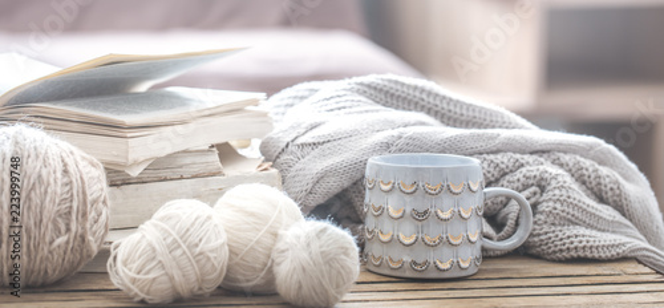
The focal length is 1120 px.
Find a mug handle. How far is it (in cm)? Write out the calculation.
Pixel: (522, 221)
Endpoints: (510, 248), (511, 190)
Span in the image = √((511 - 510)² + (248 - 190)²) = 58 px
True span ≈ 4.4 cm
Depth = focal length × true span / span in the image = 1120 × 4.4 / 58 = 85.0 cm
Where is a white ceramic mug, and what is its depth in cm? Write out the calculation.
Pixel: (430, 215)
Endpoints: (364, 210), (531, 223)
Span in the image = √((531 - 364)² + (223 - 210)²) = 168 px
True span ≈ 12.1 cm
Depth = focal length × true span / span in the image = 1120 × 12.1 / 168 = 80.7 cm
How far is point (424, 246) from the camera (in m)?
0.80
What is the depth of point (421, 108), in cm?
99.5
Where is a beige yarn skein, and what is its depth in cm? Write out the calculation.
Pixel: (171, 254)
Endpoints: (113, 283), (223, 229)
Span in the image = √((223 - 113)² + (283 - 229)²) = 123 px
True span ≈ 8.0 cm
Depth = focal length × true span / span in the image = 1120 × 8.0 / 123 = 72.8 cm
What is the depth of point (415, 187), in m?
0.80
